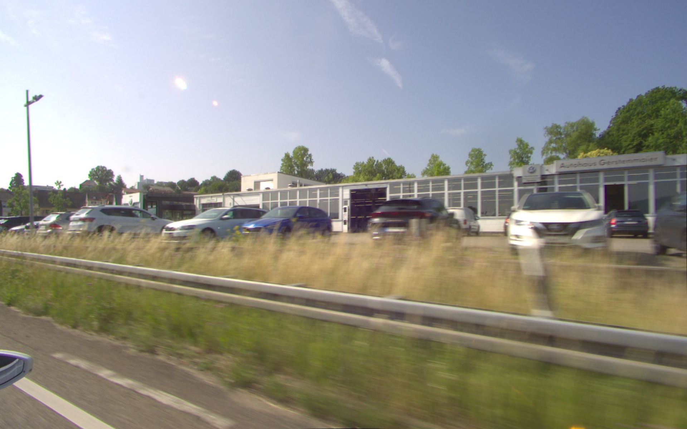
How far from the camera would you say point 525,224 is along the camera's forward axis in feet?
24.7

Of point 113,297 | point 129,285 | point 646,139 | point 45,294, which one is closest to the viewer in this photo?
point 113,297

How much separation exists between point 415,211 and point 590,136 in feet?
273

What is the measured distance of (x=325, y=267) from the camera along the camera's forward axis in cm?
505

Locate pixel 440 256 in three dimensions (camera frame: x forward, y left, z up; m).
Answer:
(5.34, -1.46, -0.51)

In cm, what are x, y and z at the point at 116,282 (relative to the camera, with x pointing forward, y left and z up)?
(622, 402, -104)

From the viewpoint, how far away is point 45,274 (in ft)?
23.8

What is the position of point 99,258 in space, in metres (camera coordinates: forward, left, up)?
(7.32, 5.09, -0.75)

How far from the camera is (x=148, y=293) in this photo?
194 inches

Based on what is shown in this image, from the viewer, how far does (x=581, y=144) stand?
225 ft

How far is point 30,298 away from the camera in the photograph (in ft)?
20.9

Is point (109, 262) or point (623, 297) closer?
point (623, 297)

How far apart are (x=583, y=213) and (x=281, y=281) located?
6.24m

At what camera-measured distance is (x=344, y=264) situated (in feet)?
18.5

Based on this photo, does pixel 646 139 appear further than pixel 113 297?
Yes

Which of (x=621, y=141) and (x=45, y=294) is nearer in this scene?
(x=45, y=294)

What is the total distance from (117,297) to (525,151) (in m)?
74.1

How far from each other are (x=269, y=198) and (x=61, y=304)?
33.7 m

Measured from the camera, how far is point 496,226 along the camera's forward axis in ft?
85.0

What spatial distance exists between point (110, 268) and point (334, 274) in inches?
160

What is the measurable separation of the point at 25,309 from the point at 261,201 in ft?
107

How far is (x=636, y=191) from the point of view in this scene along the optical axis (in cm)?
3160

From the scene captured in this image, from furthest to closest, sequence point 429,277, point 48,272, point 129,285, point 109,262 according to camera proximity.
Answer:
point 48,272
point 109,262
point 129,285
point 429,277
